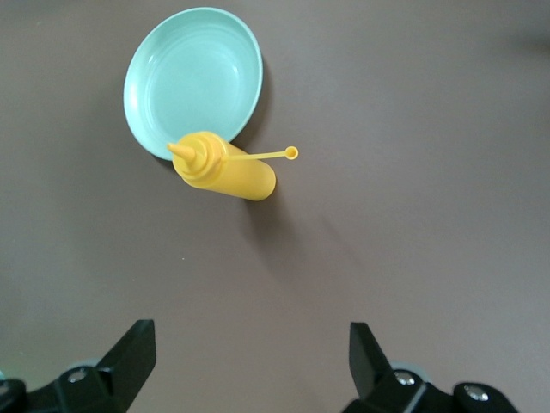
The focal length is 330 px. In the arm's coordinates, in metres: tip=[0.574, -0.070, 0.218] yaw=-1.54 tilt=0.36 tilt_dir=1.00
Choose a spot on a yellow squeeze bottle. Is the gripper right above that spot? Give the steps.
Yellow squeeze bottle: pixel (207, 161)
Going straight down, the gripper lands at: (324, 276)
Gap right in the image ≈ -0.066 m
Gap up in the image ≈ 0.104 m
Image right, in the arm's axes = (cos(yaw), sin(yaw)) = (cos(-1.54), sin(-1.54)) = (0.031, -1.000)
Image up, in the arm's axes = (-sin(yaw), cos(yaw)) = (1.000, 0.031)
Move = gap right × image right + gap up × image up = -0.066 × (0.031, -1.000) + 0.104 × (1.000, 0.031) = (0.102, 0.069) m
New position = tip + move = (0.574, -0.070) + (0.102, 0.069) = (0.676, -0.001) m
Distance to move = √(0.102² + 0.069²) = 0.123 m
Lined up (within 0.02 m)? 0.123 ≥ 0.02, so no
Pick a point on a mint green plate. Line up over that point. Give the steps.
Mint green plate: pixel (195, 70)
Going straight down, the gripper lands at: (324, 276)
Gap right in the image ≈ -0.166 m
Gap up in the image ≈ 0.266 m
Image right, in the arm's axes = (cos(yaw), sin(yaw)) = (cos(-1.54), sin(-1.54)) = (0.031, -1.000)
Image up, in the arm's axes = (-sin(yaw), cos(yaw)) = (1.000, 0.031)
Move = gap right × image right + gap up × image up = -0.166 × (0.031, -1.000) + 0.266 × (1.000, 0.031) = (0.261, 0.174) m
New position = tip + move = (0.574, -0.070) + (0.261, 0.174) = (0.835, 0.104) m
Distance to move = √(0.261² + 0.174²) = 0.314 m
Lined up already (within 0.02 m)? 0.314 ≥ 0.02, so no
